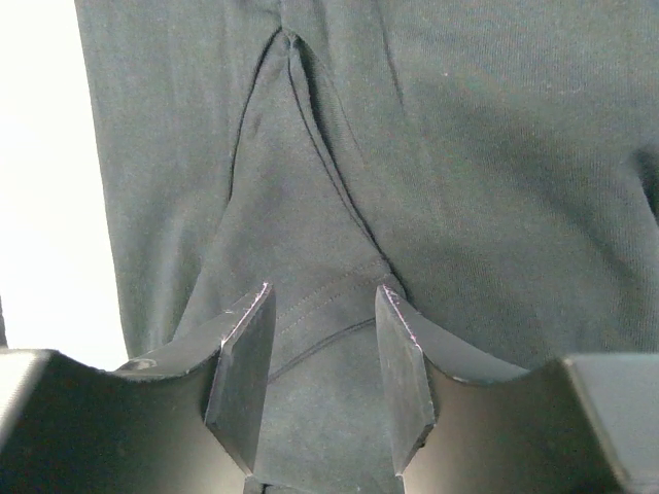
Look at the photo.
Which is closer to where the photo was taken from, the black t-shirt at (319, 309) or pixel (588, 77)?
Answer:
pixel (588, 77)
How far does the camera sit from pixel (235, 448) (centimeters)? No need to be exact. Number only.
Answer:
9
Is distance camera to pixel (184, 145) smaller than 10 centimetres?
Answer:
no
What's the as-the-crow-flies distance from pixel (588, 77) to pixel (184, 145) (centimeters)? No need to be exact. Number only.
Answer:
16
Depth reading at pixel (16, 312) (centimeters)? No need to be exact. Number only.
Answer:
27
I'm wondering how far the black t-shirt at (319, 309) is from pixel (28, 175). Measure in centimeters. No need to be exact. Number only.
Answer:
19
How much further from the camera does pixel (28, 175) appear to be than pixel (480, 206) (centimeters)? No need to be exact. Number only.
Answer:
8
